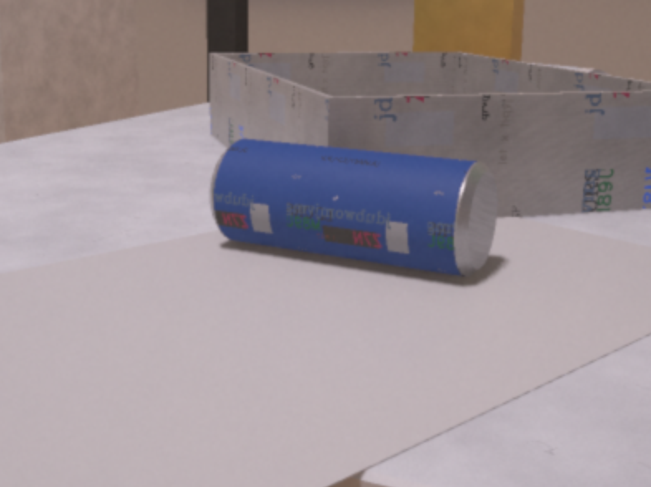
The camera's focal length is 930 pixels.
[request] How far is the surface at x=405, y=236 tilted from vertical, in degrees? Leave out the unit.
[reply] 12
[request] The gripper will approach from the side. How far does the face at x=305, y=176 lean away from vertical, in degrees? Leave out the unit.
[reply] 37
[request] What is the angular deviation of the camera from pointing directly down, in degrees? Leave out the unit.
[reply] 74
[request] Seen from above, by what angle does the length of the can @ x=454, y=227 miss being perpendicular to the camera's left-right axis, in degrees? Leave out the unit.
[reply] 64
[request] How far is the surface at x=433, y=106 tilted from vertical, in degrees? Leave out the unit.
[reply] 0
